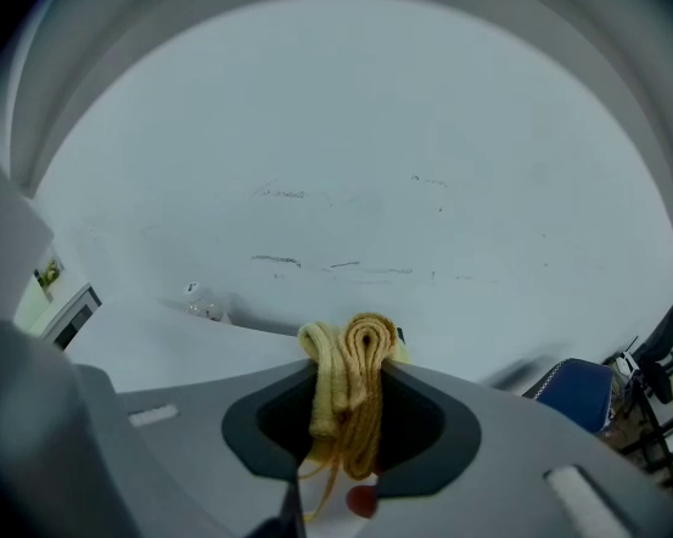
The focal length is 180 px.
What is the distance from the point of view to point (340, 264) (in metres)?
0.26

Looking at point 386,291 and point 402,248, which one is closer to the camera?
point 402,248

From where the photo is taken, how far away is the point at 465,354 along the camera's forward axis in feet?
1.16

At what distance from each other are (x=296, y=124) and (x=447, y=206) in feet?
0.66

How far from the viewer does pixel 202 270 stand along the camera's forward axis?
12.22 inches

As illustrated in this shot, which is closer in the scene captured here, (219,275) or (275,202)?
(275,202)

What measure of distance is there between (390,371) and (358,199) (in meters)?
0.19

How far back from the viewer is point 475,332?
310mm

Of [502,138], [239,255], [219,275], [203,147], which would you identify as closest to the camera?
[502,138]

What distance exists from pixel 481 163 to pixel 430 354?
384 millimetres

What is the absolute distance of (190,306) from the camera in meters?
0.25

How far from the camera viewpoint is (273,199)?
0.22 meters

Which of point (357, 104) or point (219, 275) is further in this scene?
point (219, 275)

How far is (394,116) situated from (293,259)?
0.731 ft

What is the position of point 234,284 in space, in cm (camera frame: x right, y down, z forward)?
(-18.6, 2.7, 31.5)

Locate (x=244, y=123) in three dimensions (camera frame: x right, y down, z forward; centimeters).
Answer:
(-11.3, -17.1, 17.5)

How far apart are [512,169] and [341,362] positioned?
0.28 metres

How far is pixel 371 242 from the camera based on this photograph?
23.8cm

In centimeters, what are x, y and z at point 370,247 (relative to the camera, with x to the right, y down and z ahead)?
(4.5, -2.9, 24.2)

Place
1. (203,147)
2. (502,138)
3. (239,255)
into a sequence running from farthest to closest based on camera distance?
(239,255)
(203,147)
(502,138)

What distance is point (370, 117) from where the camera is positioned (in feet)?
0.52

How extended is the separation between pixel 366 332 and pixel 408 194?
174 millimetres

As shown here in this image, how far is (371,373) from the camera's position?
0.09m
